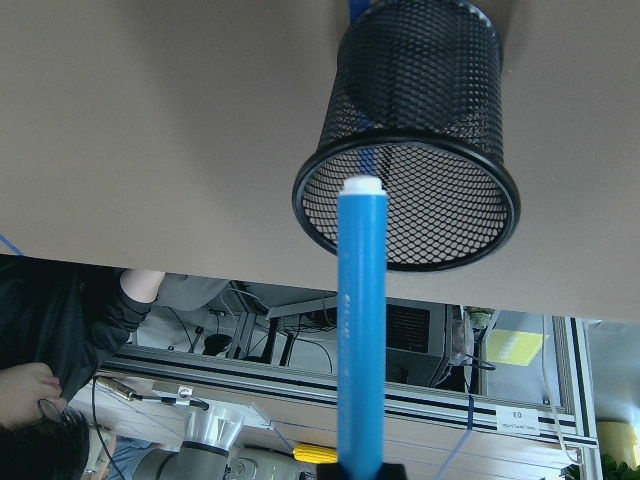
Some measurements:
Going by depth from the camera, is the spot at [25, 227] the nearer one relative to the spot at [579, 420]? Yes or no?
yes
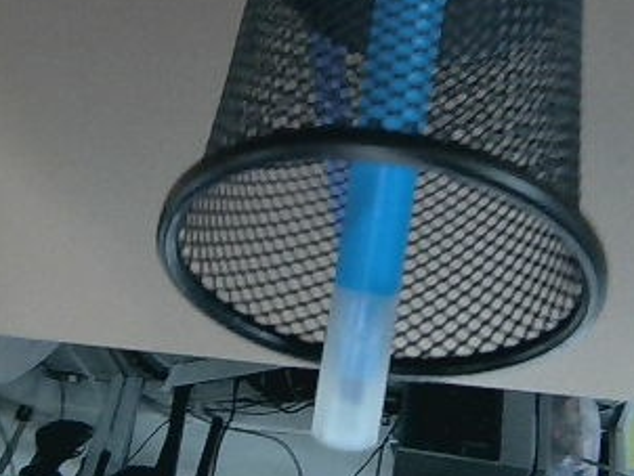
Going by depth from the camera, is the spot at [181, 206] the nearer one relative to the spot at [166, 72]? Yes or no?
yes
